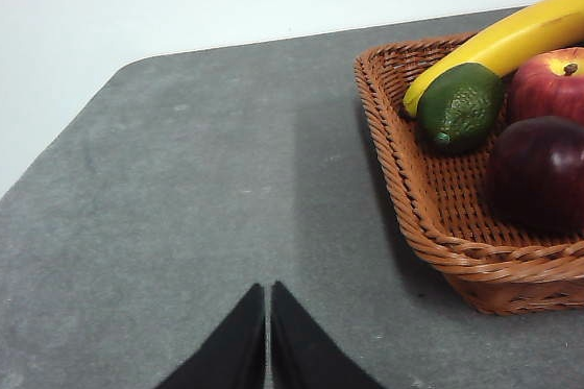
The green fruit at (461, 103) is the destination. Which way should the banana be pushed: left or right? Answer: left
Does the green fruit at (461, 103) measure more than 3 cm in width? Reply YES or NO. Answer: YES.
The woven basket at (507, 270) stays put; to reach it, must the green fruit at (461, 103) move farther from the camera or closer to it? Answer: closer
